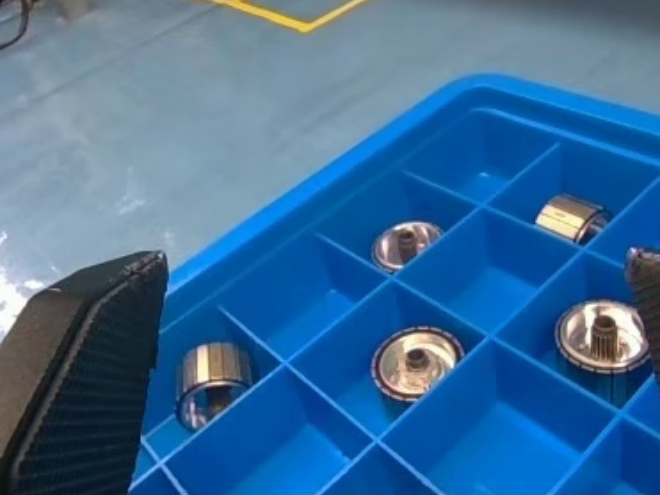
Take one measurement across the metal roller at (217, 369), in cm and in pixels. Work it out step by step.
Actual span ≈ 3.4 cm
Endpoints: (176, 411), (240, 347)
Span in pixels = √((240 − 176)² + (411 − 347)²) = 91 px
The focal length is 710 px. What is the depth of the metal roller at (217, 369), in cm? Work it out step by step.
Depth = focal length × actual span / span in pixels = 710 × 3.4 / 91 = 26.5 cm
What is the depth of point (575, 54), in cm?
49.9
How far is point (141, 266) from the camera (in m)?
0.094
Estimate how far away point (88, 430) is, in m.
0.073
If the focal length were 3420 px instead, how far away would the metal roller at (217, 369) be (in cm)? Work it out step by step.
Depth = focal length × actual span / span in pixels = 3420 × 3.4 / 91 = 127.8 cm
